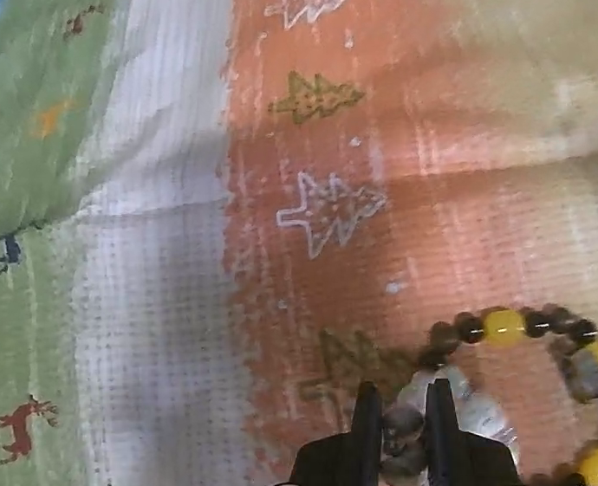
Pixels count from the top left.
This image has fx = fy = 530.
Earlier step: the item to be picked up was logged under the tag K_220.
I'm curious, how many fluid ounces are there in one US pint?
16 US fluid ounces
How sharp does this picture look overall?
Rather soft and grainy
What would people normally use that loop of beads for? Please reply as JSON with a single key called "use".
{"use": "worn as jewelry"}
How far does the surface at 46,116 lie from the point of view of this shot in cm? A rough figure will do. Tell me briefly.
Maybe 26 cm.
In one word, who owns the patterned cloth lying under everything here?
Unknown
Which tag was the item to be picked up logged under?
It was logged under the tag K_220.
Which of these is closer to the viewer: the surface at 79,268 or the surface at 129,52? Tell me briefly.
The surface at 79,268, by the look of it.
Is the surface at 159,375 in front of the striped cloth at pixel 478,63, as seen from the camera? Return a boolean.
true
